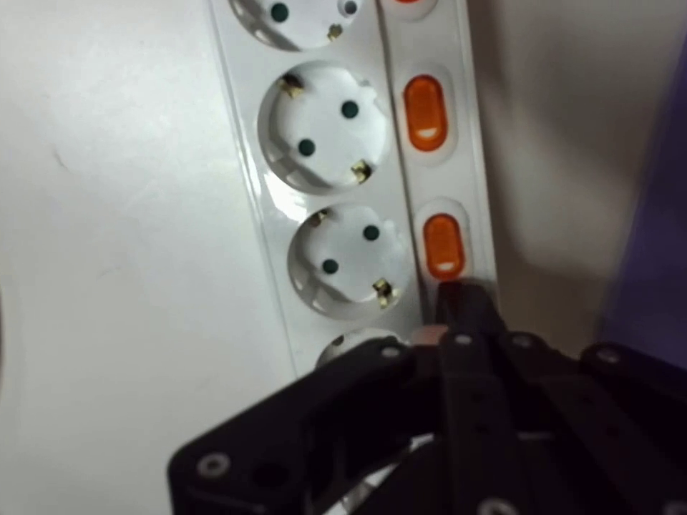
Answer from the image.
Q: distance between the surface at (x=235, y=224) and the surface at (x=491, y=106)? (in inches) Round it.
About 4 inches.
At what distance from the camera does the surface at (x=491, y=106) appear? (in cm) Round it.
About 19 centimeters.
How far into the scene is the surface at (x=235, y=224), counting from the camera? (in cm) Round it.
About 21 centimeters.
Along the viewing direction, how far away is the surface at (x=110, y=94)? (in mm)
About 196 millimeters.
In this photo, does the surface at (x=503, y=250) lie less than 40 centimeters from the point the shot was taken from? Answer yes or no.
Yes.
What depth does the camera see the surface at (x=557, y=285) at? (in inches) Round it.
About 8 inches.
